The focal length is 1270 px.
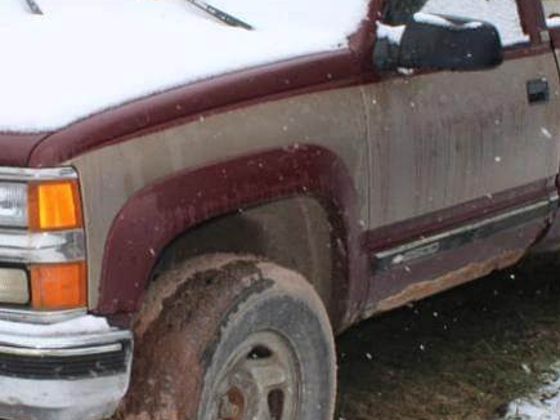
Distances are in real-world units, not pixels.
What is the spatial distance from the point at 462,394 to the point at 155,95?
2.21m

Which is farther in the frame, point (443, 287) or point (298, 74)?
point (443, 287)

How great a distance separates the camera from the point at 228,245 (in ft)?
12.4

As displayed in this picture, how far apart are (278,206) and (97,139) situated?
904mm

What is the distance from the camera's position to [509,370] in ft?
17.2

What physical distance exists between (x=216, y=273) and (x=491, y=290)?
3338mm

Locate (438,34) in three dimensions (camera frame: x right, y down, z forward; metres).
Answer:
(0.48, -0.53, 3.84)

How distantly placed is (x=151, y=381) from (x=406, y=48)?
53.4 inches

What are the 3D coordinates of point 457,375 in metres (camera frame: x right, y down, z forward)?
(0.72, 0.67, 5.16)

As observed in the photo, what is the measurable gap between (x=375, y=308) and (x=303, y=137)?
80 cm

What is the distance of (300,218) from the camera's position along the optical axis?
392 centimetres

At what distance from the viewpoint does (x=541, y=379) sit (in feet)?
16.8

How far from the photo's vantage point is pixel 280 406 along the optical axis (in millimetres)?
3707

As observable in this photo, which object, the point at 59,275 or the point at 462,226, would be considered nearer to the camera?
the point at 59,275

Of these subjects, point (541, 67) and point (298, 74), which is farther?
point (541, 67)

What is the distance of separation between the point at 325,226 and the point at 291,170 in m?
0.35

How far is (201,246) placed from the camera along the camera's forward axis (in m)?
3.70

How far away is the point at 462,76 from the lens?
4376 mm

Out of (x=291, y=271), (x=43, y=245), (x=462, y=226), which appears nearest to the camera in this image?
(x=43, y=245)

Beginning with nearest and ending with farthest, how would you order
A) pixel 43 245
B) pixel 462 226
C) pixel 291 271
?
pixel 43 245
pixel 291 271
pixel 462 226

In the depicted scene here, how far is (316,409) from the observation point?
3.77 metres

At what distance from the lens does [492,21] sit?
4.73 meters

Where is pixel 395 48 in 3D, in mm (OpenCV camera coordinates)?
(362, -506, 3983)
